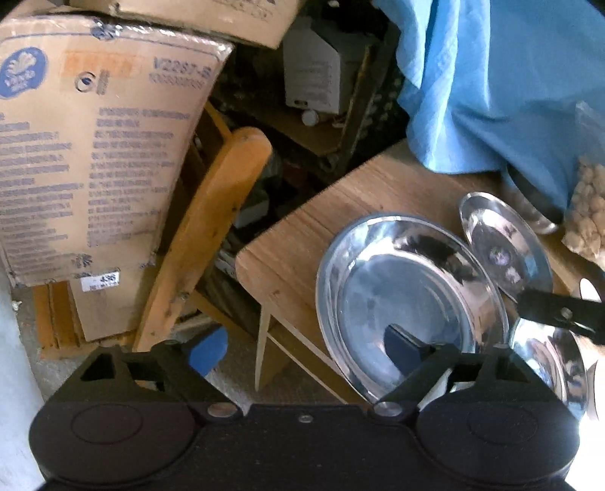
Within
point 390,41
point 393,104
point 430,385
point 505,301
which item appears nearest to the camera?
point 430,385

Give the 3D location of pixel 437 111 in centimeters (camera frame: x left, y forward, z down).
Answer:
(-13.4, 23.7, -15.2)

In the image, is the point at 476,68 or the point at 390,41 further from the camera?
the point at 476,68

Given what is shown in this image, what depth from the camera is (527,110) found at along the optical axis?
267 mm

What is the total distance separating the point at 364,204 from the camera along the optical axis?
266 millimetres

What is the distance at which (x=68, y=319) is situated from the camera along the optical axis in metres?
0.387

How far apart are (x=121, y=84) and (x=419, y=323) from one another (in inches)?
11.36

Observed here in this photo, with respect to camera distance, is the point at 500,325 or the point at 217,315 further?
the point at 217,315

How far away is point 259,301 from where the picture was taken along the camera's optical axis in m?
0.204

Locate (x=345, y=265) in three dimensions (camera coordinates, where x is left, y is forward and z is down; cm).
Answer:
(-2.8, 19.8, 0.4)

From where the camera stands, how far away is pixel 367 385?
0.503 ft

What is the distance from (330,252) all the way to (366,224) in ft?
0.132

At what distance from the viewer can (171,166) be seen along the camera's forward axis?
9.37 inches

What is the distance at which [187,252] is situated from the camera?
31.3cm

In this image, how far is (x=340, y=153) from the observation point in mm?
334

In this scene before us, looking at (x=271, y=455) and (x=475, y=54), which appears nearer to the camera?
(x=271, y=455)

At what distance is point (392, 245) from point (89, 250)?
0.304 metres

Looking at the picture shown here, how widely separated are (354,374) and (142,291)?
1.188 ft

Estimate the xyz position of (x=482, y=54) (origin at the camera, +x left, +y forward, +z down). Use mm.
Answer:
(-209, 218, -243)

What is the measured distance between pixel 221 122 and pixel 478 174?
37.1 cm

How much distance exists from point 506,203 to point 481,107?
0.138 m

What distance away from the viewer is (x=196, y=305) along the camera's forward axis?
1.742 feet

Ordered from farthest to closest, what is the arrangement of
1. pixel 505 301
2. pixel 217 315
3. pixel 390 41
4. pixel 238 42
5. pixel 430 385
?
pixel 217 315 → pixel 505 301 → pixel 390 41 → pixel 238 42 → pixel 430 385
